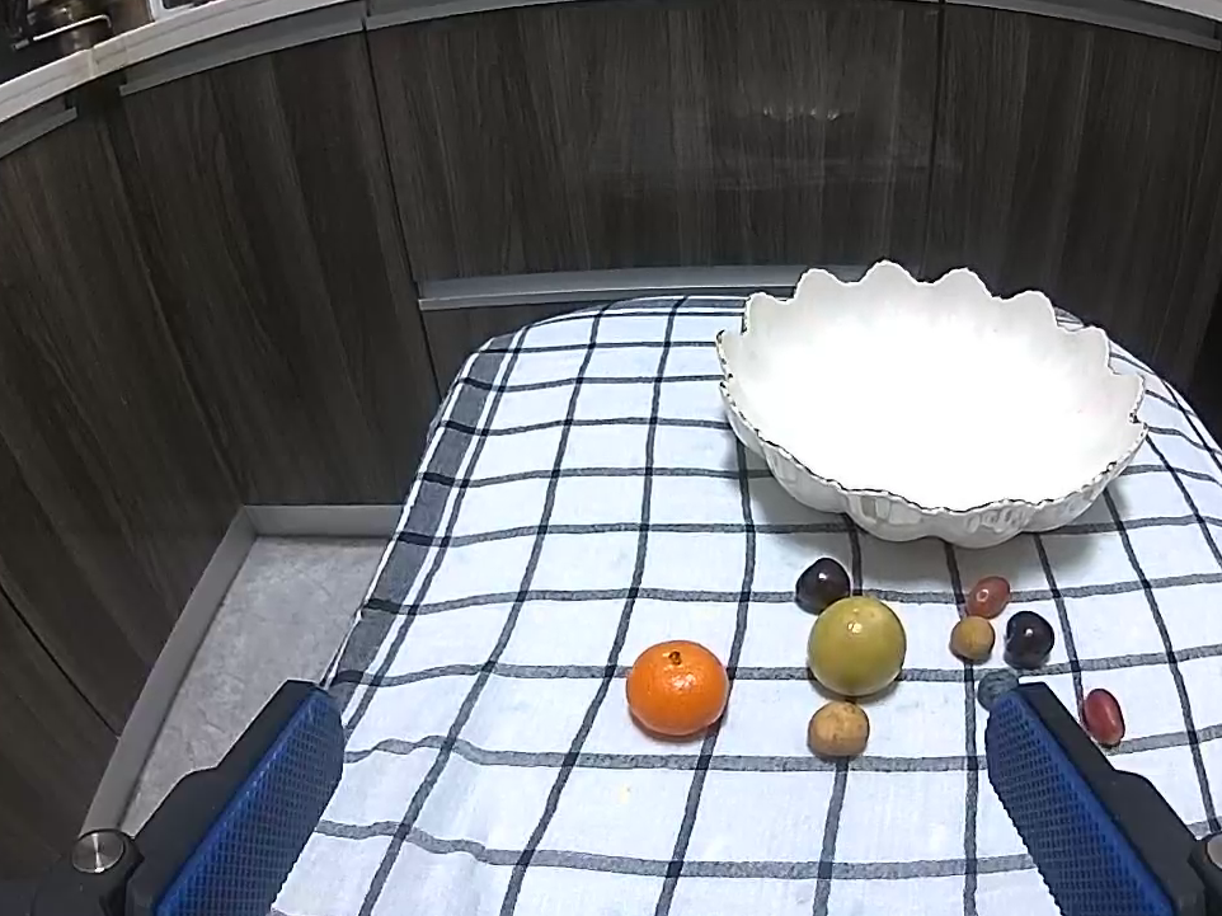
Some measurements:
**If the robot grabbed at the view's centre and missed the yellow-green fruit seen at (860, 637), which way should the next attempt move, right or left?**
right

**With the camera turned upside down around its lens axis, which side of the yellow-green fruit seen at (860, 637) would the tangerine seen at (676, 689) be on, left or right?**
right

